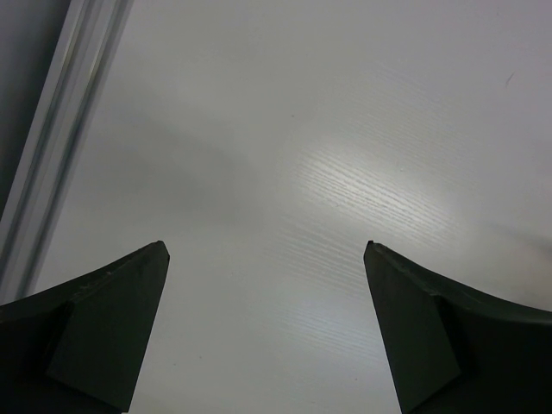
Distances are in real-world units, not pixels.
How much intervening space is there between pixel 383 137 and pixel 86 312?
0.29 m

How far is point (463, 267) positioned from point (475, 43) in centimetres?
22.0

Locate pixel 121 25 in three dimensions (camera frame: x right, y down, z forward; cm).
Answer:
(-13.2, -15.1, 27.9)

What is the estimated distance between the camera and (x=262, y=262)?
32.9cm

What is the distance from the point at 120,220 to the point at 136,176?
0.04 metres

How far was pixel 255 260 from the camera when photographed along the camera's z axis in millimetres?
328

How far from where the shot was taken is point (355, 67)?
303 mm

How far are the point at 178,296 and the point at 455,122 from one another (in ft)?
1.04

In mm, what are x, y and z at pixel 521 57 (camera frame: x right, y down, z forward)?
(229, -142, 317)

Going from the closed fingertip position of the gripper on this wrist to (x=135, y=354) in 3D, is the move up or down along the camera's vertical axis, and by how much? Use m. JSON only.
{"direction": "down", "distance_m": 0.033}

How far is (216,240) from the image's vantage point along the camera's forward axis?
1.052 ft

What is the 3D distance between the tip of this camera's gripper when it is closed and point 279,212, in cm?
17.3

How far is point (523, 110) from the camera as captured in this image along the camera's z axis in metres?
0.33

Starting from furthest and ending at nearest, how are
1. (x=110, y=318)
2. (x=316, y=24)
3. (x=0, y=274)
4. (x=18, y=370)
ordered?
(x=0, y=274)
(x=316, y=24)
(x=110, y=318)
(x=18, y=370)

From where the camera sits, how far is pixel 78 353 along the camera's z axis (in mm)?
83

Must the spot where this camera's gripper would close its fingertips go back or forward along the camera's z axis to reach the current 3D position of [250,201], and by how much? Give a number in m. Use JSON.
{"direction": "forward", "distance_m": 0.168}

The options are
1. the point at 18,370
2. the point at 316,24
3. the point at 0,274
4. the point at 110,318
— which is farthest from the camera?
the point at 0,274

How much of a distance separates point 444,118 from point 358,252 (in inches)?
6.01

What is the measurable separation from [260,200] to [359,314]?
0.521 feet

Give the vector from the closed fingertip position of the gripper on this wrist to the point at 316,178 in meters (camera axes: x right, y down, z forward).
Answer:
(0.041, -0.046, 0.170)

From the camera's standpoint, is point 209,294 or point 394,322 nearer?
point 394,322

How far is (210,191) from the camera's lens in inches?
12.26

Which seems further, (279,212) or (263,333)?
(263,333)

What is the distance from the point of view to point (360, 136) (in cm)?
31.6

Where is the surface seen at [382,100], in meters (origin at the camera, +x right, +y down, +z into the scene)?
(0.095, -0.099, 0.311)

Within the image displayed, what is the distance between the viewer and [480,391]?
67mm

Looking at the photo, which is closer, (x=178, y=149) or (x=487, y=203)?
(x=178, y=149)
